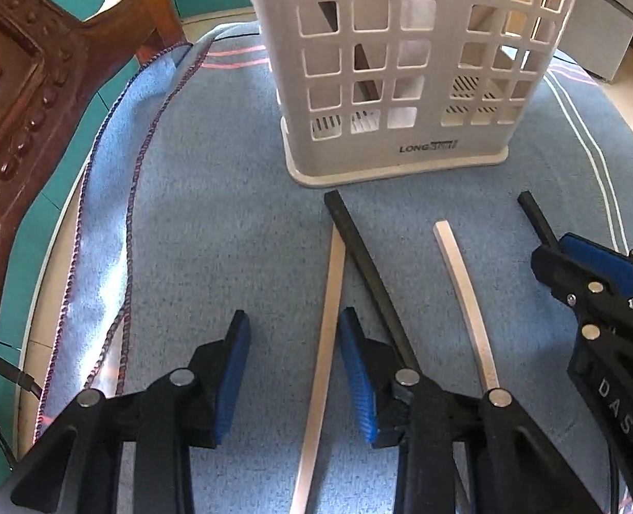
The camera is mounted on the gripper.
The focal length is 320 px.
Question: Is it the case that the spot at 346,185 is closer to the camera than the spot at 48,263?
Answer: Yes.

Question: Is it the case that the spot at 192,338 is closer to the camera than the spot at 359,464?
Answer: No.

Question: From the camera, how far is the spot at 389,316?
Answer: 12.7 centimeters.

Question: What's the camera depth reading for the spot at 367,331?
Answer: 13.0 centimeters.

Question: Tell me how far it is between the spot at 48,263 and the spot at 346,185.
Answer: 90.5 centimeters.

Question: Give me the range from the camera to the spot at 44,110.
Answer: 9.3 centimeters.

